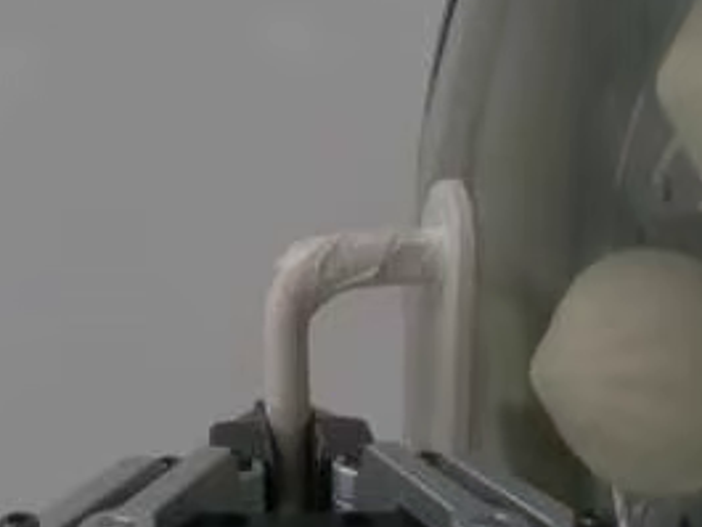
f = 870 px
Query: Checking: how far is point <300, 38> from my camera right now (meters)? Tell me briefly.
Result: The range from the camera to point <300, 38> is 0.488 m.
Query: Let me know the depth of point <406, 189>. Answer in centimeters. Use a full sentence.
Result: In this image, the depth of point <406, 189> is roughly 50.4 cm.
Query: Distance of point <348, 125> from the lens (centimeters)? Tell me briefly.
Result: The depth of point <348, 125> is 49.5 cm.
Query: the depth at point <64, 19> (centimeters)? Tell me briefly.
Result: Looking through the camera, point <64, 19> is about 46.3 cm away.
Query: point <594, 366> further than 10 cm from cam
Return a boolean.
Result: True
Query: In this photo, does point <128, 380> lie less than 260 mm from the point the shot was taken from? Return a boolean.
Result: False
